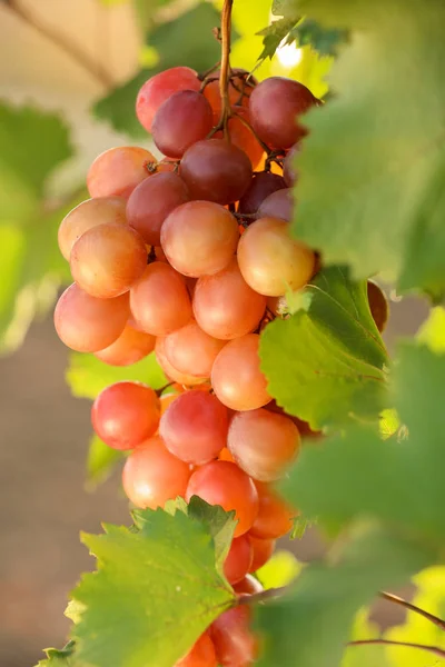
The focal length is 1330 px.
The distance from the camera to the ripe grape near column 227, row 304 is 16.2 in.
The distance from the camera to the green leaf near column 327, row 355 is 15.6 in.
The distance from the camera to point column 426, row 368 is 12.2 in.
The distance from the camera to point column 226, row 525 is 16.1 in.
